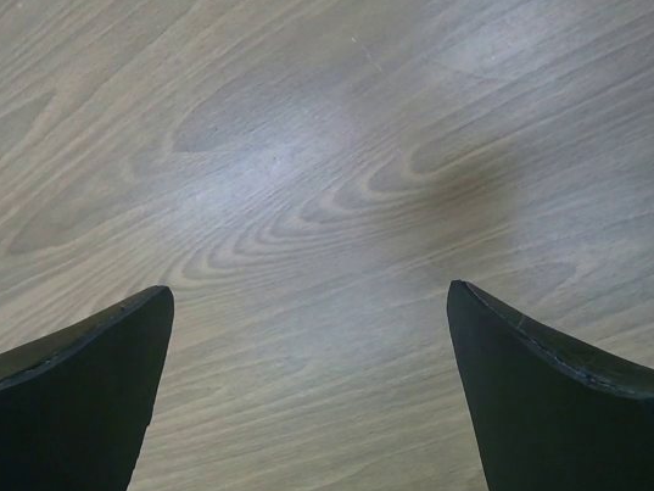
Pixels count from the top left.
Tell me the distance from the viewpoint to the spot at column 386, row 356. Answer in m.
About 0.268 m
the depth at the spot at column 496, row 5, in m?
About 0.211 m
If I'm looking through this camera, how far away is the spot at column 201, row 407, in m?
About 0.314 m
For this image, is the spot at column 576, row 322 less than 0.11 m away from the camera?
No
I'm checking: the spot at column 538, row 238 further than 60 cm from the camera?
No
